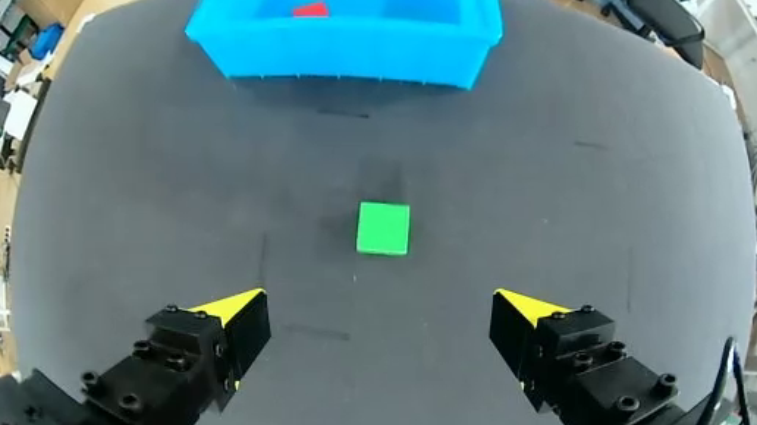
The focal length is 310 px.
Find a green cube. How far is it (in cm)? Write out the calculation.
Pixel: (383, 222)
Endpoints: (381, 253), (385, 203)
Size in pixels = sqrt((385 - 381)**2 + (253 - 203)**2) = 50 px
Physical size ~ 2.9 cm
Distance = focal length * physical size / size in pixels = 310 * 2.9 / 50 = 18.0 cm
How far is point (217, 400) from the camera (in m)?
0.05
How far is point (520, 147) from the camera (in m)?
0.22
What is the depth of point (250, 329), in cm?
8.1
